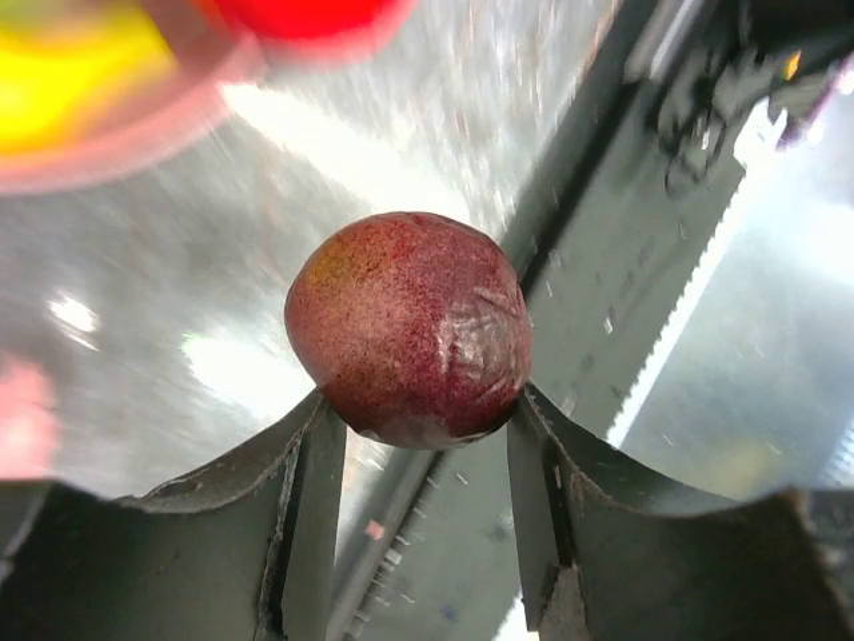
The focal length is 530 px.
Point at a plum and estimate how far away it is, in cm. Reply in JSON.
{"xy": [407, 323], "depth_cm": 11.0}
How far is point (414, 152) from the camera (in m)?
0.242
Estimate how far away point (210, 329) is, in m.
0.220
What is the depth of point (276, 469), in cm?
8.2
